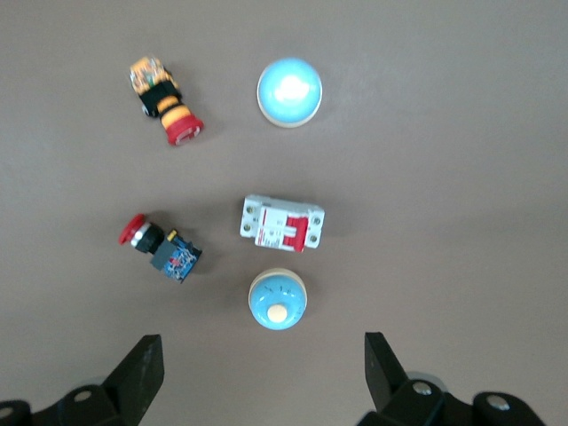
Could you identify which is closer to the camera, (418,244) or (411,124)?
(411,124)

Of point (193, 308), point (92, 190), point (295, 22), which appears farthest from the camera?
point (193, 308)

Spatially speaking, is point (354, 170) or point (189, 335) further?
point (189, 335)

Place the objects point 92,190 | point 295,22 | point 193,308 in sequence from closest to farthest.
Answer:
point 295,22
point 92,190
point 193,308

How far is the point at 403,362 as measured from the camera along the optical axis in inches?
15.92

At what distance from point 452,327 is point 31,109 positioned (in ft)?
1.68

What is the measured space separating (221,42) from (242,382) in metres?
0.38

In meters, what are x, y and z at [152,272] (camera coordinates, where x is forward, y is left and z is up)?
(0.379, 0.148, -0.065)

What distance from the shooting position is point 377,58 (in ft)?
1.11

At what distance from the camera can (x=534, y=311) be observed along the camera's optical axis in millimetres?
394

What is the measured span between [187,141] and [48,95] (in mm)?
146

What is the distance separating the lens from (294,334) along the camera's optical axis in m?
0.40

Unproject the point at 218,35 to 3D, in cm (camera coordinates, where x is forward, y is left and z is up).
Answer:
(33.4, 6.6, 17.6)

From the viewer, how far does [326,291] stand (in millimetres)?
386

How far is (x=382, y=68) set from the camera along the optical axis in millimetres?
341

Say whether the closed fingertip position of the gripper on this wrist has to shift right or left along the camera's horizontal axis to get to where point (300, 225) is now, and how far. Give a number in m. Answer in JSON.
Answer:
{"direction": "right", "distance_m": 0.023}

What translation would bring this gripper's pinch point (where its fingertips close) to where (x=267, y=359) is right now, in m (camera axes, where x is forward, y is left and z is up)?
(0.238, 0.011, -0.111)

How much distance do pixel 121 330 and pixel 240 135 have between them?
10.27 inches

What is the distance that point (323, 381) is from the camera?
0.41m

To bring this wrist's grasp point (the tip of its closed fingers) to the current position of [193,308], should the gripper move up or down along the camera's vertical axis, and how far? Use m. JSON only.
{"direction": "down", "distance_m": 0.047}

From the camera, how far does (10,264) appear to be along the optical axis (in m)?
0.38

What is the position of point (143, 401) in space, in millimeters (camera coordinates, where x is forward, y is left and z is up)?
(128, 54, -71)

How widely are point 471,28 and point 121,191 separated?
392mm

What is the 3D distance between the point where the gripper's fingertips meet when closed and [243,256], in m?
0.22

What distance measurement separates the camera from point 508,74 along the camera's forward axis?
34.4 cm

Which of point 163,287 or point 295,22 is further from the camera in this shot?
point 163,287

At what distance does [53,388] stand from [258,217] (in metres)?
0.33
